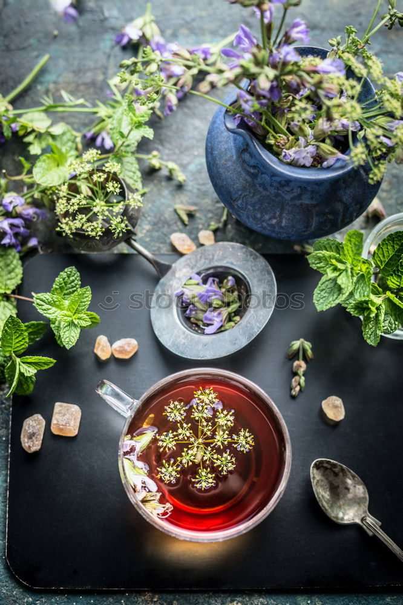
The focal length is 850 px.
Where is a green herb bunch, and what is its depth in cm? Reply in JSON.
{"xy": [201, 439], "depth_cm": 46.8}
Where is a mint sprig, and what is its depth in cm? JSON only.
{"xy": [67, 307], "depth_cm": 48.6}
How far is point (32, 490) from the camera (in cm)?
49.5
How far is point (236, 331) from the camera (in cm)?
49.1
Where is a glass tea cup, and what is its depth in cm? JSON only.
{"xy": [201, 453], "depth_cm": 46.8}
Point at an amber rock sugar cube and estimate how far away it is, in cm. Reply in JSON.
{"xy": [32, 433], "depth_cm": 49.9}
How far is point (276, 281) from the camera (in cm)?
51.4
